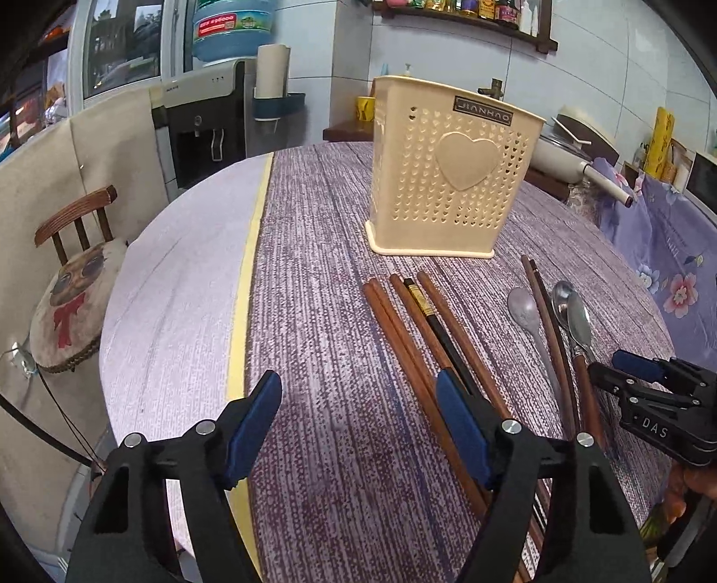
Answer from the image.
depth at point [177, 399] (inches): 5.1
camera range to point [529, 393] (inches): 6.0
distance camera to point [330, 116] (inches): 29.7
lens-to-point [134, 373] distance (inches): 5.3
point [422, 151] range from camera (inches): 7.0
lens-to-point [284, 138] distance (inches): 31.8
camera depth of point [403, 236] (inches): 9.3
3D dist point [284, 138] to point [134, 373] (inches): 36.0
